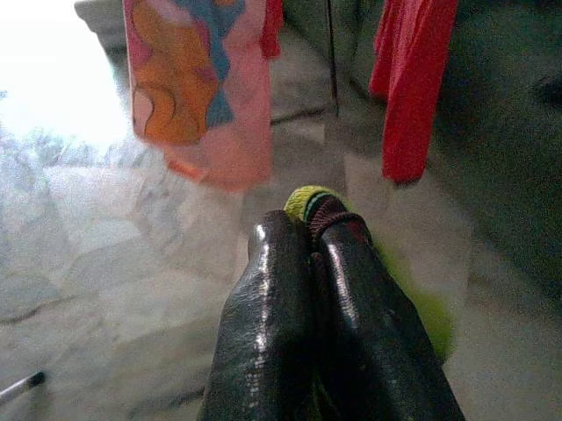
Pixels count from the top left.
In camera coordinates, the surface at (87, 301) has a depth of 79.9 cm.
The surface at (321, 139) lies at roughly 116.1 cm from the camera.
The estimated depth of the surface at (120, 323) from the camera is 77.0 cm.
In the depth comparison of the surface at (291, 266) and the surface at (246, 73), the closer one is the surface at (291, 266).
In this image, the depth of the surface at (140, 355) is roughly 72.8 cm.
